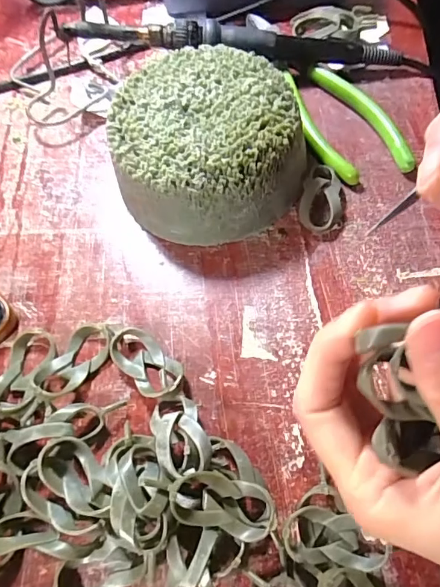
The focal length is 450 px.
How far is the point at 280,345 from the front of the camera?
0.230m

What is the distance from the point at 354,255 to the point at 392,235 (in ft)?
0.084

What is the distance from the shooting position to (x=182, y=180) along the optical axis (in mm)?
233

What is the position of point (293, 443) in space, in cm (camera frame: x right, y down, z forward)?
(3.6, 7.2, 20.6)

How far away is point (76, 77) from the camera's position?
336 mm

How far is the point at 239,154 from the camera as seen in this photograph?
0.233 meters

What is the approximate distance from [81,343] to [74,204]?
0.300 feet

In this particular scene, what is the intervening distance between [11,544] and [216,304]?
13.9 cm

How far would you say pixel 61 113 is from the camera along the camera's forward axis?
1.073 feet

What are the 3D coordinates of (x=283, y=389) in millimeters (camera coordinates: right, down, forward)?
(33, 49, 219)

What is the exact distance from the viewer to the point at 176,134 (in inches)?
9.61

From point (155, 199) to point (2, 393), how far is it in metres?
0.123

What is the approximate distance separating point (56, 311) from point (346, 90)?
0.732 feet

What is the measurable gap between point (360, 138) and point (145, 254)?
152 millimetres

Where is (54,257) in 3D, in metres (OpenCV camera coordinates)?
(-0.089, -0.018, 0.273)

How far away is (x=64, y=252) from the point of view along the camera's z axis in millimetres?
274

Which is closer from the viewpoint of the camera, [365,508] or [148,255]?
[365,508]

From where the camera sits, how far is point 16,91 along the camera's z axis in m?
0.338

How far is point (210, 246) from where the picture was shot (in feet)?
0.858
